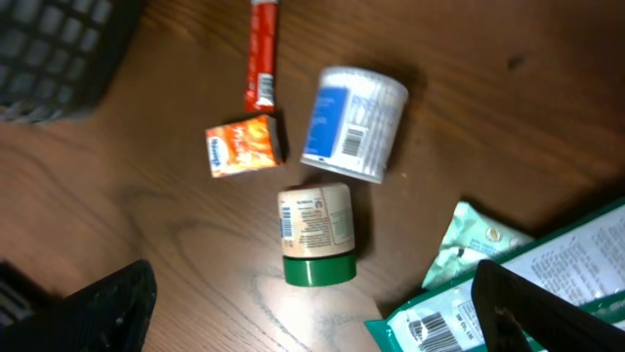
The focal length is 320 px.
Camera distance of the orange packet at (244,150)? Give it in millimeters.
roughly 322 mm
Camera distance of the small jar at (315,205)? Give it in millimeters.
roughly 262 mm
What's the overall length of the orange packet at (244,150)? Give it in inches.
roughly 2.9 in
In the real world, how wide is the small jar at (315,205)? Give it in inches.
roughly 2.5 in
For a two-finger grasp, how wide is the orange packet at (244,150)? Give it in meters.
roughly 0.050 m
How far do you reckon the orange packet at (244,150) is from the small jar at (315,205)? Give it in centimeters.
roughly 10.6 cm
